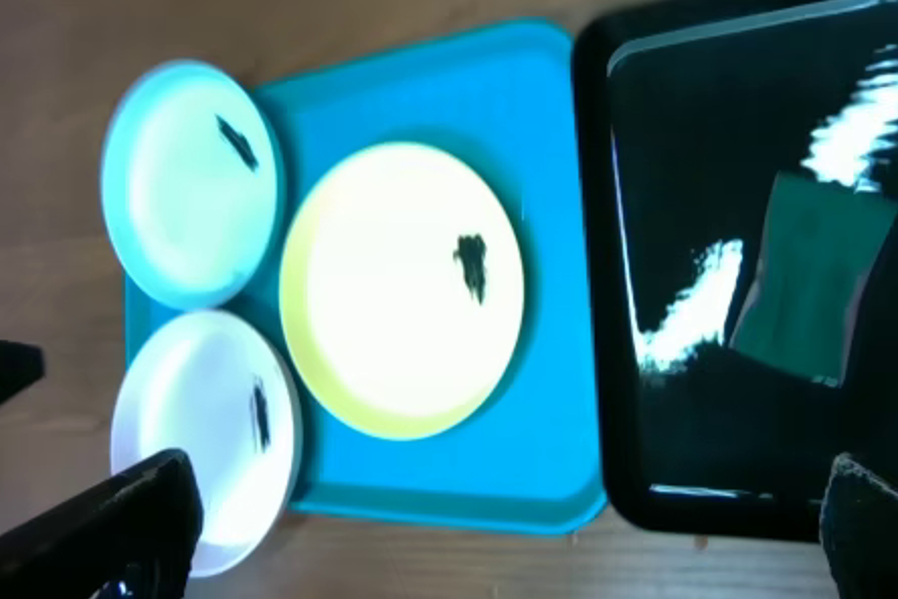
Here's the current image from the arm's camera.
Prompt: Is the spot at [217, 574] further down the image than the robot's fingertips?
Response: yes

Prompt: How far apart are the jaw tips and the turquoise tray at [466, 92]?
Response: 361 mm

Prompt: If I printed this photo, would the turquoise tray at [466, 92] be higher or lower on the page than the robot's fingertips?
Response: higher

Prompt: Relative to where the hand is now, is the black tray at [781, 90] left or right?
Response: right

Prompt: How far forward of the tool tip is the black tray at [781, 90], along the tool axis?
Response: 279 mm

